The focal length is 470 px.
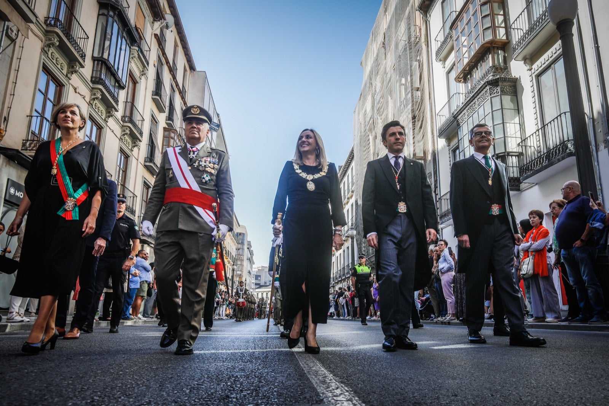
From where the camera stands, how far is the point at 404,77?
24.6 meters

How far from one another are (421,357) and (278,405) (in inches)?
70.9

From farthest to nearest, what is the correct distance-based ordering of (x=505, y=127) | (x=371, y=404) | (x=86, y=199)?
(x=505, y=127) > (x=86, y=199) > (x=371, y=404)

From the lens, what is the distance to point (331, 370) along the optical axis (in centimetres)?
255

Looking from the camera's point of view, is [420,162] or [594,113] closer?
[420,162]

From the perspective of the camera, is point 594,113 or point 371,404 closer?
point 371,404

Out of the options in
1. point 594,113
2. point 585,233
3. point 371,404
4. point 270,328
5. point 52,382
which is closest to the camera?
point 371,404

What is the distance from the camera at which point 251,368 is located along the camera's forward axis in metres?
2.56

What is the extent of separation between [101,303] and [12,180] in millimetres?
6629

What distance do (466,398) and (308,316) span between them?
225 centimetres

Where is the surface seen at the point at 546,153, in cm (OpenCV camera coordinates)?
(715, -147, 1395)

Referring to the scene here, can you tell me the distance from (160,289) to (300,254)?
3.77ft

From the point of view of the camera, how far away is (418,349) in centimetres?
375

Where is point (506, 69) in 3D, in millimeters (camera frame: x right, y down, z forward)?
(7275, -4802, 17016)

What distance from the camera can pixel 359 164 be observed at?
36.9 m

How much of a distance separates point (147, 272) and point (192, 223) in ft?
31.1

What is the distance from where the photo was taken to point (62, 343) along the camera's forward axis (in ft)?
13.8

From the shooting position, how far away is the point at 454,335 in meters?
5.70

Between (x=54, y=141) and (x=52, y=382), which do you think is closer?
(x=52, y=382)

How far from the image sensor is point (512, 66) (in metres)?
17.0

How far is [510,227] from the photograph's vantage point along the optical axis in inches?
171

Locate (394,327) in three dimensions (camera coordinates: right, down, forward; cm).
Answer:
(74, 101, 384)

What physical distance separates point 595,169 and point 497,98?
5.27m
